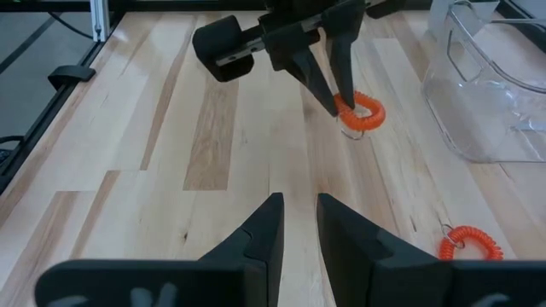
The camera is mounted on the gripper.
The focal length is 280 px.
- hand lateral shift for the red coil near column 463, row 233: 6.4 inches to the right
- tool-frame up/down offset to the red coil near column 463, row 233: 3.9 inches down
- distance from camera to the red coil near column 463, row 233: 9.9 inches
